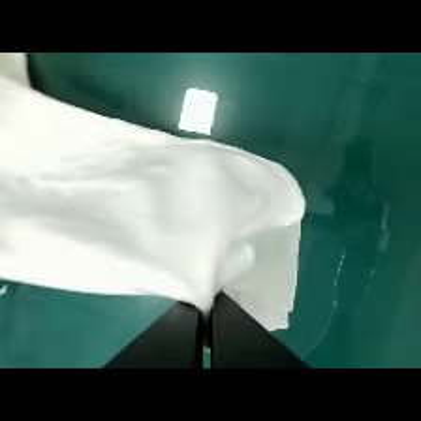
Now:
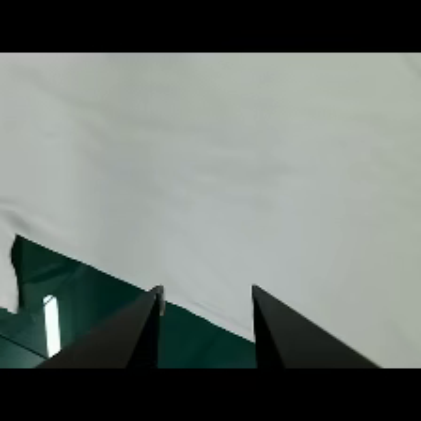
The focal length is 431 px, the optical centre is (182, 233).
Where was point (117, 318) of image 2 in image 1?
on the gripper
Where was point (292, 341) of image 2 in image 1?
on the gripper
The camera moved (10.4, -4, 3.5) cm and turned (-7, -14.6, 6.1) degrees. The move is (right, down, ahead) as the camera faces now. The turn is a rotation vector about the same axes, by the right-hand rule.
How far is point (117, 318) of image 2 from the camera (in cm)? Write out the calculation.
Match in image 1: it moves with the camera, so can't triangulate
Estimated depth ~ 13.4 cm
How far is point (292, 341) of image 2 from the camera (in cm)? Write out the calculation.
Match in image 1: it moves with the camera, so can't triangulate
Estimated depth ~ 12.5 cm
